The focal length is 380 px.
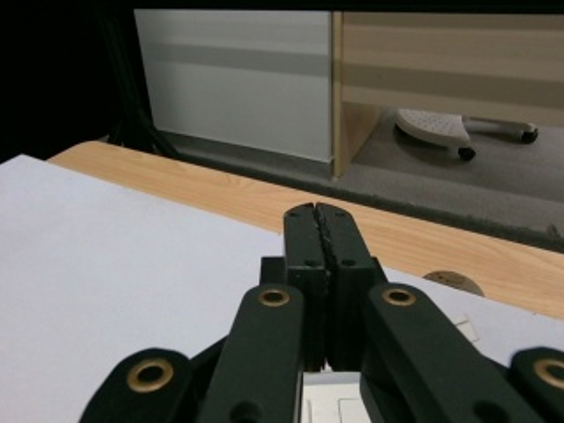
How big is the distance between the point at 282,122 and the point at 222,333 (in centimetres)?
135.0

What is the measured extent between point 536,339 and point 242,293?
200mm

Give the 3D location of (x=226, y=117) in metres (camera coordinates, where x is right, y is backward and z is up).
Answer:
(-0.238, -1.643, 0.405)

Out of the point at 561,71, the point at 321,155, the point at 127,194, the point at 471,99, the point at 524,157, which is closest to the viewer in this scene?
the point at 127,194

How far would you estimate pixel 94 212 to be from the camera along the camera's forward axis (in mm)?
391

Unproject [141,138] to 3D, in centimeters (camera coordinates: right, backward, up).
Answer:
(-47.3, -128.8, 24.7)

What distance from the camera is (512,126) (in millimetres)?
1829

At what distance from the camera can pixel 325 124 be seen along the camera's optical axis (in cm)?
146.4

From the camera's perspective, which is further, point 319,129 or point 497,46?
point 319,129

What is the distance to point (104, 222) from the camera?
37.5 centimetres

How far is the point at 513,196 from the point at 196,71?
1.341 metres

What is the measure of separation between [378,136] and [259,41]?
803 millimetres

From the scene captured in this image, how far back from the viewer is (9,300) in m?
0.300

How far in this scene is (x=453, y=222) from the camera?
1.340 metres

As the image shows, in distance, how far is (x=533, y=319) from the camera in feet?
0.839

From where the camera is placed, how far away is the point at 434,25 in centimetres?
113.6

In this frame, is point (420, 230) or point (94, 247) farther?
point (420, 230)
